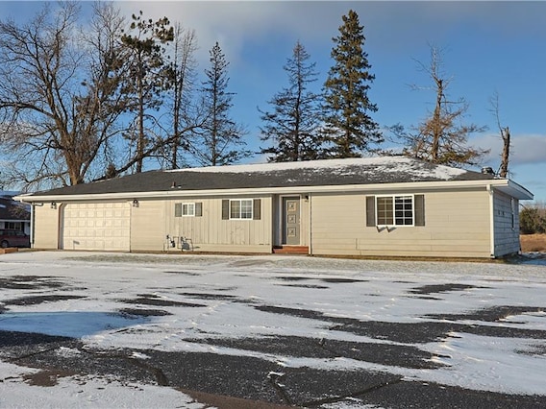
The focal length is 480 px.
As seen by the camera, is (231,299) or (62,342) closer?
(62,342)

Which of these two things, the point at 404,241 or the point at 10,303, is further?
the point at 404,241

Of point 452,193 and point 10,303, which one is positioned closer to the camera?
point 10,303

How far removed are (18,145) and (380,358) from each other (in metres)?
27.6

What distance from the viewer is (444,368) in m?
4.34

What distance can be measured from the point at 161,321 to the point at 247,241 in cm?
1108

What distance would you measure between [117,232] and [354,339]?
1596 cm

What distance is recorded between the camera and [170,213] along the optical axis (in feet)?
61.3

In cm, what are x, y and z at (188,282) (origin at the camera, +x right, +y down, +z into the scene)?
(-182, 169, 1032)

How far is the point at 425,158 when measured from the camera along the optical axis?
101ft

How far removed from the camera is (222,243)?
17777 mm

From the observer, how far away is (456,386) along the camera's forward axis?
384cm

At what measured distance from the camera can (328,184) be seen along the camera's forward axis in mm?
16005

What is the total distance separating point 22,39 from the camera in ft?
91.3

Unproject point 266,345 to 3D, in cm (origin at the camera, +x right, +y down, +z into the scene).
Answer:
(-7, 152, 516)

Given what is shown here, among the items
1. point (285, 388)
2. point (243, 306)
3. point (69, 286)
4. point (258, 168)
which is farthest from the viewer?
point (258, 168)

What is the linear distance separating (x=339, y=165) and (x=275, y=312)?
42.9 feet

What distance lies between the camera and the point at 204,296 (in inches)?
332

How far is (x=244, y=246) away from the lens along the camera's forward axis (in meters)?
17.5

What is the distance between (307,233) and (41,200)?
11.8 meters

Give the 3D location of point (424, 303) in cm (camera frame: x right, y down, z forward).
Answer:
(246, 162, 775)

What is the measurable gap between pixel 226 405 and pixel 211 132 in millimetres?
30493

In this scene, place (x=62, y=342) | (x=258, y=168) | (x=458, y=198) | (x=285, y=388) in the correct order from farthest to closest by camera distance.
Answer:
(x=258, y=168)
(x=458, y=198)
(x=62, y=342)
(x=285, y=388)
